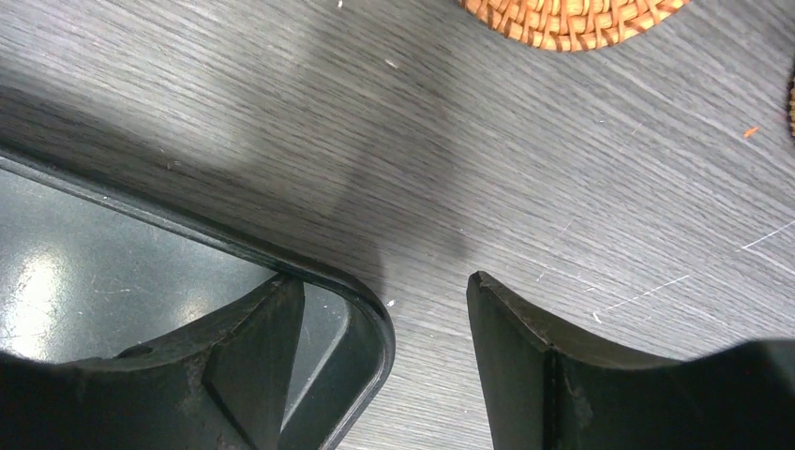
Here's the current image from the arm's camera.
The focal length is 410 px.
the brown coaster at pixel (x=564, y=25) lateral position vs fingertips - Right by 2.1 in
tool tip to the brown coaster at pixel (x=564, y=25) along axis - 1.6 in
